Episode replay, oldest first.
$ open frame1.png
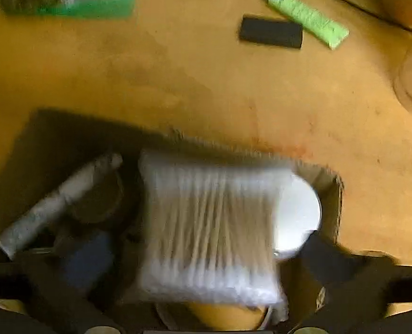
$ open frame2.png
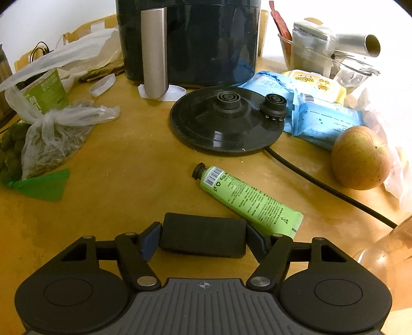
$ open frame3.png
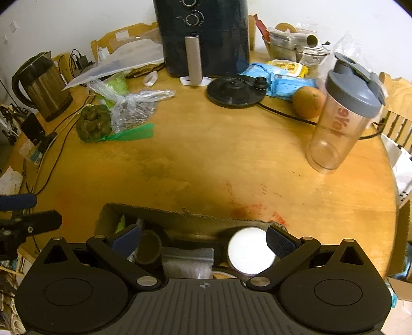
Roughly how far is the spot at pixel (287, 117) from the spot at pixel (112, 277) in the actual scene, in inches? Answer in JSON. {"value_in": 12.9}
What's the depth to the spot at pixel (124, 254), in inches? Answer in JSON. {"value_in": 3.6}
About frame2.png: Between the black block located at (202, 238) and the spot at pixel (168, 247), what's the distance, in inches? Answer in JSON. {"value_in": 1.1}
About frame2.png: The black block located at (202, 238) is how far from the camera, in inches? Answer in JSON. {"value_in": 4.5}
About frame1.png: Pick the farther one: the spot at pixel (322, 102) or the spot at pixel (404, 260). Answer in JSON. {"value": "spot at pixel (322, 102)"}
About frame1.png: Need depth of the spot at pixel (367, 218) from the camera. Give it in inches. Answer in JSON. {"value_in": 8.7}
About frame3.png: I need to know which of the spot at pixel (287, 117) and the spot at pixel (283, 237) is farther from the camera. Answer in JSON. {"value": "spot at pixel (287, 117)"}
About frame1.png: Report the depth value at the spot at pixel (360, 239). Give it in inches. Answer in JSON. {"value_in": 8.5}
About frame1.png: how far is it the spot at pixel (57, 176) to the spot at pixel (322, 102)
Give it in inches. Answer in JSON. {"value_in": 9.5}
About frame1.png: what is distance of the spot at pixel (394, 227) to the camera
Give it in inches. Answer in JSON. {"value_in": 8.4}
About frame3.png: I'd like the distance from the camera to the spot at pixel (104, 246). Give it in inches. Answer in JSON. {"value_in": 2.8}
